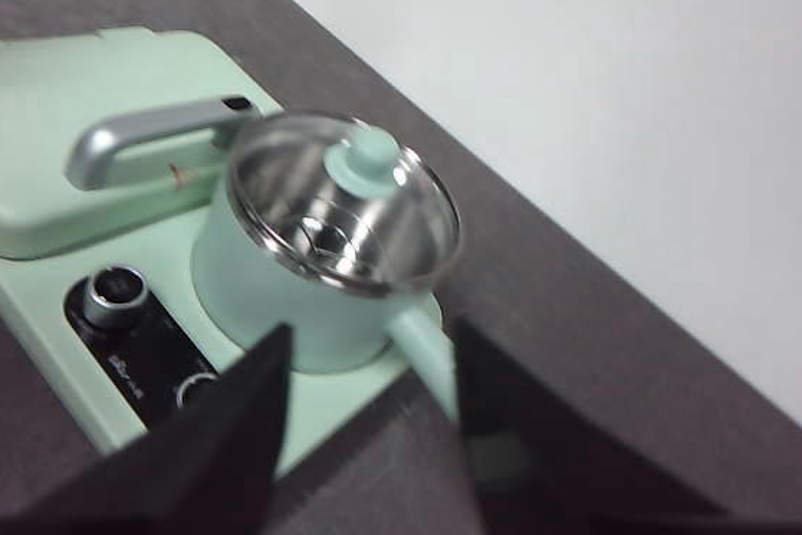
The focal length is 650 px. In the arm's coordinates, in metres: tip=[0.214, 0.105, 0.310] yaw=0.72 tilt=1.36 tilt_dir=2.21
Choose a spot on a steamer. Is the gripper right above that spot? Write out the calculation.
Steamer: pixel (259, 276)
Spot straight below the gripper: below the image
Offset right in the image ≈ 0.000 m
Offset up in the image ≈ 0.188 m
Image right, in the arm's axes = (cos(yaw), sin(yaw)) = (cos(0.72), sin(0.72)) = (0.752, 0.659)
Image up, in the arm's axes = (-sin(yaw), cos(yaw)) = (-0.659, 0.752)
Move = offset right × image right + offset up × image up = 0.000 × (0.752, 0.659) + 0.188 × (-0.659, 0.752) = (-0.124, 0.141) m
New position = tip + move = (0.214, 0.105) + (-0.124, 0.141) = (0.090, 0.246) m
Distance to move = √((-0.124)² + 0.141²) = 0.188 m
Lined up (within 0.02 m)? 0.188 ≥ 0.02, so no
